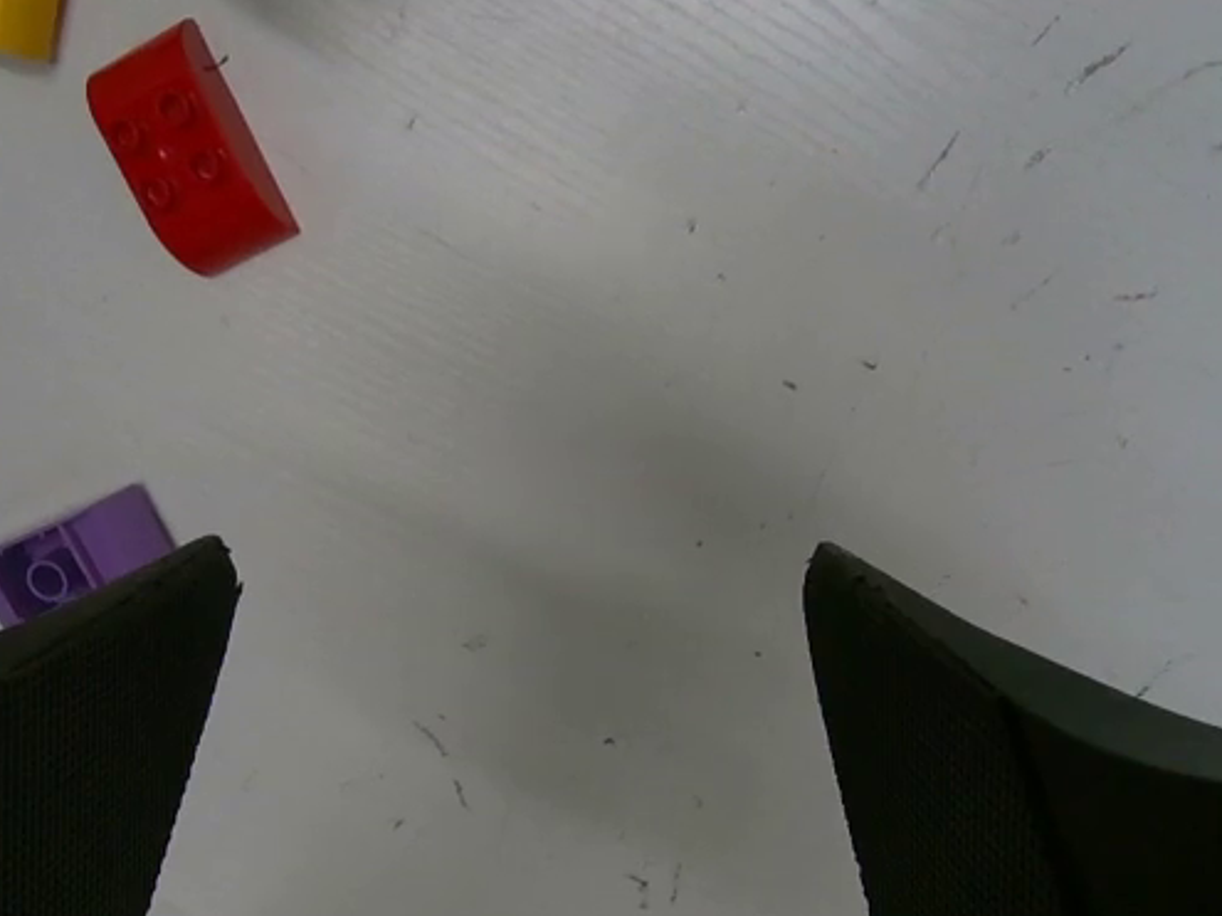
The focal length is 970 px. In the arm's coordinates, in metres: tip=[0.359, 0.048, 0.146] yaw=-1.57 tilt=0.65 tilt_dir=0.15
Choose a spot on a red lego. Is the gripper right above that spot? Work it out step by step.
Red lego: pixel (164, 104)
Where the gripper would land: (587, 396)
Gap right in the picture ≈ -0.111 m
Gap up in the picture ≈ 0.079 m
Picture right, in the arm's axes = (cos(yaw), sin(yaw)) = (cos(-1.57), sin(-1.57)) = (0.001, -1.000)
Picture up, in the arm's axes = (-sin(yaw), cos(yaw)) = (1.000, 0.001)
Move = gap right · picture right + gap up · picture up = -0.111 · (0.001, -1.000) + 0.079 · (1.000, 0.001) = (0.079, 0.111) m
Target = tip + move = (0.359, 0.048) + (0.079, 0.111) = (0.438, 0.159) m
Distance to move = √(0.079² + 0.111²) = 0.136 m
Lined up (within 0.02 m)? 0.136 ≥ 0.02, so no
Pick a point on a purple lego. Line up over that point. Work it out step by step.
Purple lego: pixel (53, 564)
Where the gripper would land: (587, 396)
Gap right in the picture ≈ -0.160 m
Gap up in the picture ≈ -0.053 m
Picture right, in the arm's axes = (cos(yaw), sin(yaw)) = (cos(-1.57), sin(-1.57)) = (0.001, -1.000)
Picture up, in the arm's axes = (-sin(yaw), cos(yaw)) = (1.000, 0.001)
Move = gap right · picture right + gap up · picture up = -0.160 · (0.001, -1.000) + (-0.053) · (1.000, 0.001) = (-0.053, 0.160) m
Target = tip + move = (0.359, 0.048) + (-0.053, 0.160) = (0.306, 0.208) m
Distance to move = √((-0.053)² + 0.160²) = 0.169 m
Lined up before moving (within 0.02 m)? 0.169 ≥ 0.02, so no
